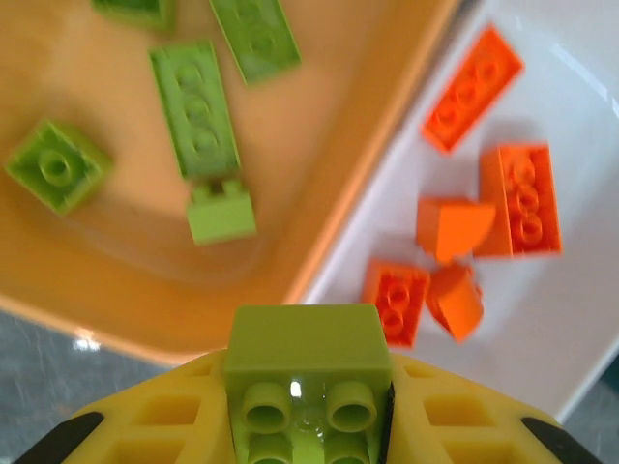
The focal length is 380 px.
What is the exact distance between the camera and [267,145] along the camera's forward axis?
21.0 cm

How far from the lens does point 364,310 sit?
0.287 feet

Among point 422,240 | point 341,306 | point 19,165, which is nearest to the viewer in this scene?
point 341,306

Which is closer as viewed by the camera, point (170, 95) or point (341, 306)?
point (341, 306)

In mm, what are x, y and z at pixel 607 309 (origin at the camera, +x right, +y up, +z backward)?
(165, -42, -205)

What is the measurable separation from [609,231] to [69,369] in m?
0.334

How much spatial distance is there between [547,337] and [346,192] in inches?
6.48

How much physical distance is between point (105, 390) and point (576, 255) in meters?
0.304

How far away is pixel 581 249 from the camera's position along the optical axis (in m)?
0.231

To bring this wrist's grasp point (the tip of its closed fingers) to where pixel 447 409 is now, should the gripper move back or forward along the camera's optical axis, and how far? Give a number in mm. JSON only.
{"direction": "back", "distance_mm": 24}

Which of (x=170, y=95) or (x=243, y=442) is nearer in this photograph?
(x=243, y=442)

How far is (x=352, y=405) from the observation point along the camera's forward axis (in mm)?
76

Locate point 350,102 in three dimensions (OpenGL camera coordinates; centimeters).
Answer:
(2.5, 7.0, -20.5)

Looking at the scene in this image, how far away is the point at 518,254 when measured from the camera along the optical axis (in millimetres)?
207

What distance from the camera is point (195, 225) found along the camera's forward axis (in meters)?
0.183

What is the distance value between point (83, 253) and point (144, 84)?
0.093m

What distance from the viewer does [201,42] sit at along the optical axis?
0.597 feet

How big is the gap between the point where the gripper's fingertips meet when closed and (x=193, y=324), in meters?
0.109

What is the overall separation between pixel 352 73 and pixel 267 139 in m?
0.058

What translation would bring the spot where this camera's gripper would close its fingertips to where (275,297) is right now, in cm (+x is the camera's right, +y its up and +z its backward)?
(-1.5, 0.4, -8.7)

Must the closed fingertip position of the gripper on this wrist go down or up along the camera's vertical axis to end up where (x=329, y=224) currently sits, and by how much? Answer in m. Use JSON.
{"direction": "up", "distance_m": 0.038}

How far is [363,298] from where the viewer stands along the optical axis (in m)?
0.234

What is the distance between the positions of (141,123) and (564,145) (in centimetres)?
24.9

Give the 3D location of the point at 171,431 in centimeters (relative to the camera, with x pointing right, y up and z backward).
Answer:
(-2.0, -3.0, -5.8)

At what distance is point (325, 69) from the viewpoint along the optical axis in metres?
0.204

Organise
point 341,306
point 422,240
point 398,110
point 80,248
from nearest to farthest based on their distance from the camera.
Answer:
point 341,306 < point 398,110 < point 80,248 < point 422,240
